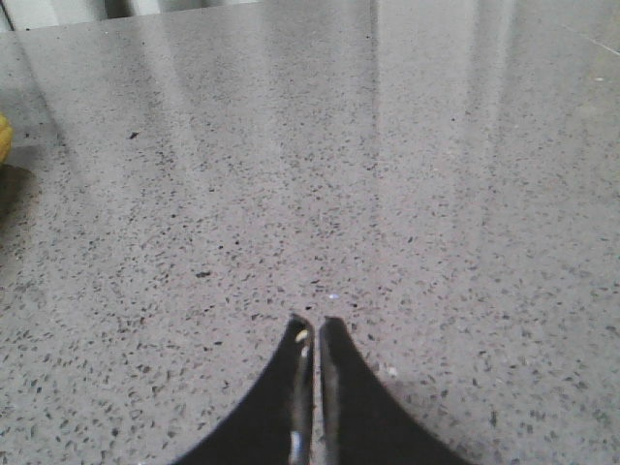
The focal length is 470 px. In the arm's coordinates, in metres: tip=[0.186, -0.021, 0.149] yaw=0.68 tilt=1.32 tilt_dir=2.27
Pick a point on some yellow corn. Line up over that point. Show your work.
Yellow corn: pixel (5, 128)
Where the gripper would land: (326, 436)
Offset right in the image: about -0.181 m
Offset up in the image: about 0.189 m
Image right, in the arm's axes = (cos(yaw), sin(yaw)) = (cos(0.68), sin(0.68)) = (0.778, 0.629)
Image up, in the arm's axes = (-sin(yaw), cos(yaw)) = (-0.629, 0.778)
Move = offset right * image right + offset up * image up = -0.181 * (0.778, 0.629) + 0.189 * (-0.629, 0.778) = (-0.260, 0.033) m
New position = tip + move = (0.186, -0.021) + (-0.260, 0.033) = (-0.074, 0.012) m
Length of the move = sqrt((-0.260)^2 + 0.033^2) = 0.262 m
Lined up before the move (within 0.02 m)? 0.262 >= 0.02, so no
